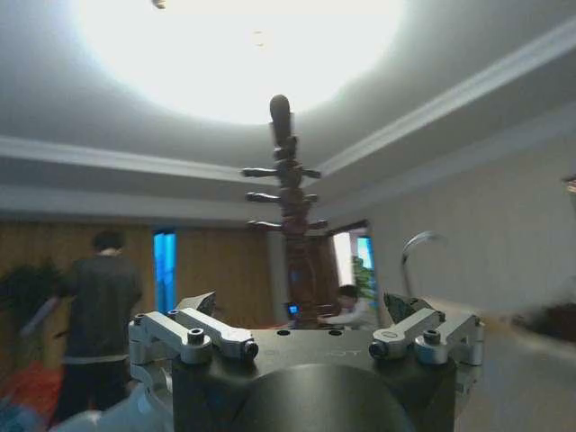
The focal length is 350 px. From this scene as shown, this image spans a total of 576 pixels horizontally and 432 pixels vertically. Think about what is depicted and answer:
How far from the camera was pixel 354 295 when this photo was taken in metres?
3.958

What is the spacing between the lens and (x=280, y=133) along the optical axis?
1.046 metres
